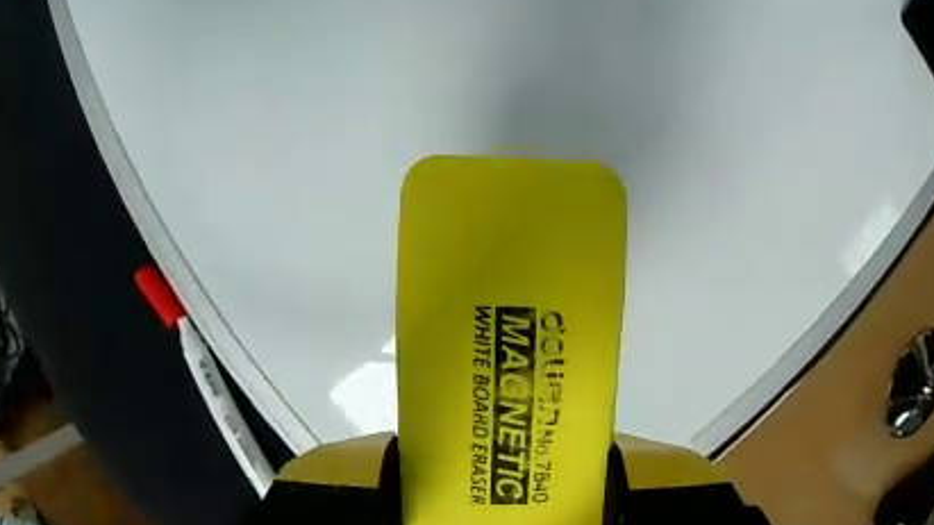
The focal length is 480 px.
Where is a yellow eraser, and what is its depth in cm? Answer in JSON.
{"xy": [514, 244], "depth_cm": 9.2}
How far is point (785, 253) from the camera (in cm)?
23.2
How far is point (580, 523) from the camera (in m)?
0.085
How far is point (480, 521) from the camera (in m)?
0.083
